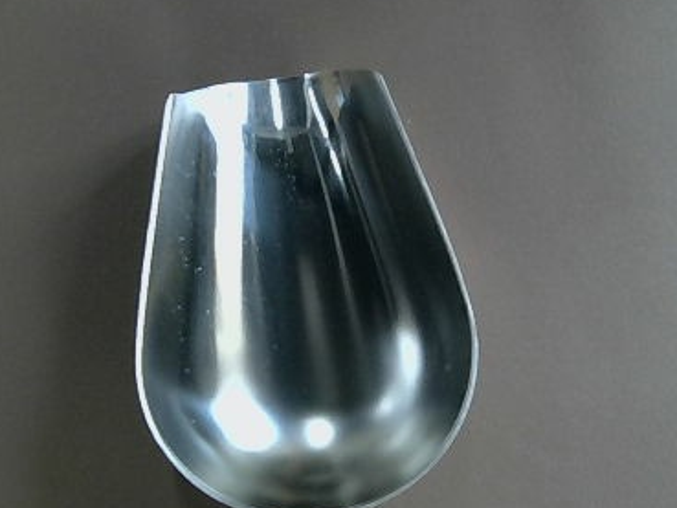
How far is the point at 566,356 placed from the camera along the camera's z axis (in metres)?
0.25

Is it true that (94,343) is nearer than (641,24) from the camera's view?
Yes

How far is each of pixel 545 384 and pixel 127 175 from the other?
140mm

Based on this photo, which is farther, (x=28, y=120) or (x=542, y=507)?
(x=28, y=120)

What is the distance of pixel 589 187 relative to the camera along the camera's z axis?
0.26 m

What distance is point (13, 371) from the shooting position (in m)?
0.25

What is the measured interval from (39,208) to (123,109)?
40 mm

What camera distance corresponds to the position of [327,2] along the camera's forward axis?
272 millimetres

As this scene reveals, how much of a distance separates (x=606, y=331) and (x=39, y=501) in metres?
0.17

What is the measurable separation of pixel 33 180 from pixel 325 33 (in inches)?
3.97

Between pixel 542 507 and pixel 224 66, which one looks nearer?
pixel 542 507

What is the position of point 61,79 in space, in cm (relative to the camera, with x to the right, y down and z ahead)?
(-8.6, -5.4, 26.7)

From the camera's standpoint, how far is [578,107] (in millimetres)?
265

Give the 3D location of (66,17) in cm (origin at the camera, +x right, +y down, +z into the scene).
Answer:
(-8.6, -7.5, 27.2)

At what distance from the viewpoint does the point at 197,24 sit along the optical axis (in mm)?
270

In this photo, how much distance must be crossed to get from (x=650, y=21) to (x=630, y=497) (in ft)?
0.49

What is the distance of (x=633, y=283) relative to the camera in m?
0.25

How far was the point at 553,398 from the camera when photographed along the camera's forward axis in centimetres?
24.6

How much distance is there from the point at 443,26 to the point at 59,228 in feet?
0.44

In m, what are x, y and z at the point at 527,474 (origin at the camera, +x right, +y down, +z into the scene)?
(0.054, 0.063, 0.241)

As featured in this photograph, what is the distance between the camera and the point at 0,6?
0.27 m
